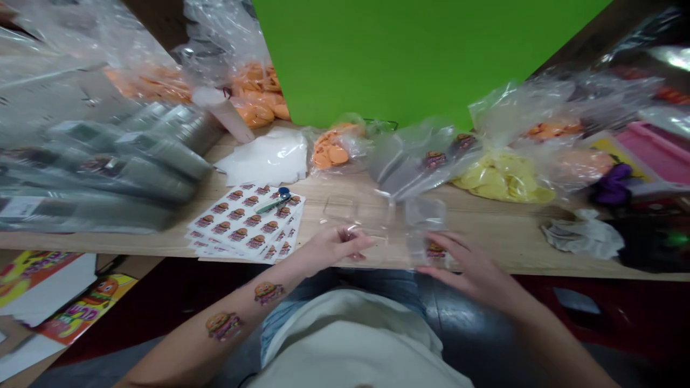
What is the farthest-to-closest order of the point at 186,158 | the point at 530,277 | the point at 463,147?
the point at 530,277, the point at 186,158, the point at 463,147

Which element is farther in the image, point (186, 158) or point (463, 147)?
point (186, 158)

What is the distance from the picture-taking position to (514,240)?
419 mm

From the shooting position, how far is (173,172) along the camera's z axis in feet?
1.26

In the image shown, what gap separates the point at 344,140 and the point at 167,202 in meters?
0.45

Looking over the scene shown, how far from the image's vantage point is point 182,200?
0.41m

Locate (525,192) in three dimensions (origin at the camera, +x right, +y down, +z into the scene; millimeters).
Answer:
(471, -1, 450)

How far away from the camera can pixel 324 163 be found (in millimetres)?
478

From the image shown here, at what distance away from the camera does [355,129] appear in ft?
1.41

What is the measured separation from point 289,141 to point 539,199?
764 mm

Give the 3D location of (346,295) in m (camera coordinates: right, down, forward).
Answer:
(-0.005, 0.278, 0.344)

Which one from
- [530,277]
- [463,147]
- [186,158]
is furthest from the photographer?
[530,277]

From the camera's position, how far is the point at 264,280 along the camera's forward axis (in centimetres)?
20.7

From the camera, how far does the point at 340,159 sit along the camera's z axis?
0.46m

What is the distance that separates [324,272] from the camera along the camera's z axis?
1.771 ft

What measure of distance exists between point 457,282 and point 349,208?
275 mm

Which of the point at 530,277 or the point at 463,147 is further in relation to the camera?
the point at 530,277

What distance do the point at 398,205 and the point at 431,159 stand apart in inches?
6.90

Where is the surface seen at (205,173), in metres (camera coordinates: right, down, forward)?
(-0.391, -0.069, 0.462)

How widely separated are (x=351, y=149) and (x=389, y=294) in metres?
0.49

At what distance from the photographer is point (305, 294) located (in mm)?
418

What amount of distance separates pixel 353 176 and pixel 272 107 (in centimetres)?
41.0
